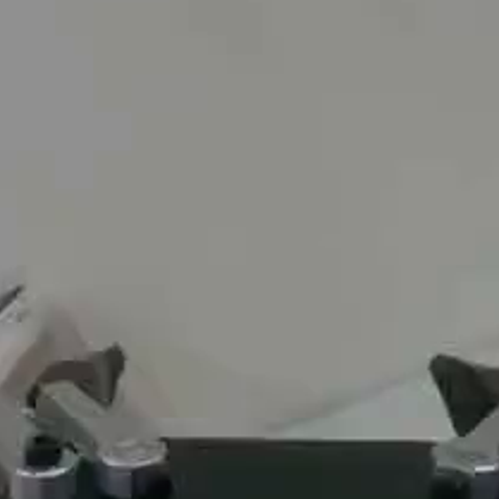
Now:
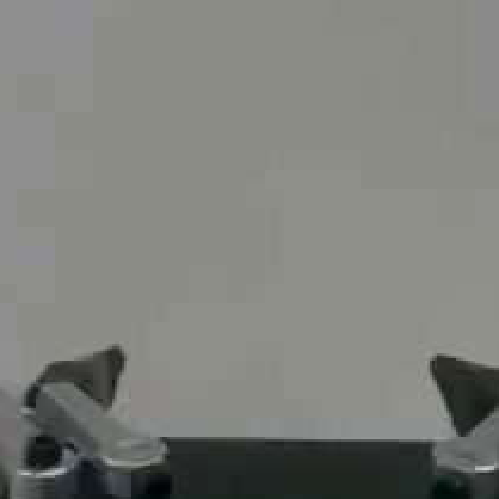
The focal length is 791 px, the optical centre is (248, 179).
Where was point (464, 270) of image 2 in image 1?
out of view
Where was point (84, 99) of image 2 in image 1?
[119, 14]
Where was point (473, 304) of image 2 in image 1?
out of view
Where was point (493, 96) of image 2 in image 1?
out of view
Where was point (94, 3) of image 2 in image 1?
out of view
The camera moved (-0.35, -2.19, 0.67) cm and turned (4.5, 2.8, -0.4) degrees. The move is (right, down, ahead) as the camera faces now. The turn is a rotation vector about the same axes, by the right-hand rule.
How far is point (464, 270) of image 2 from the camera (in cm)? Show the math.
In image 1: out of view, so can't triangulate
Depth by eye ≈ 69.4 cm
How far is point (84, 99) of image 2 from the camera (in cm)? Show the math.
In image 1: (119, 14)
Lens distortion: small
With the camera's turn undone = (119, 14) rotated by (-4.5, -2.8, 0.4) degrees = (82, 76)
Shift in y = 76 - 99 = -23 px
Pixels from centre = 76 - 179 = -103 px
Depth = (focal length · move down - pixels from centre · move ahead) / shift = (791 · (-2.19) - (-103) · 0.67) / (-23) = (-1732.29 - (-69.01)) / (-23) = -1663.28 / (-23) = 72.3 cm
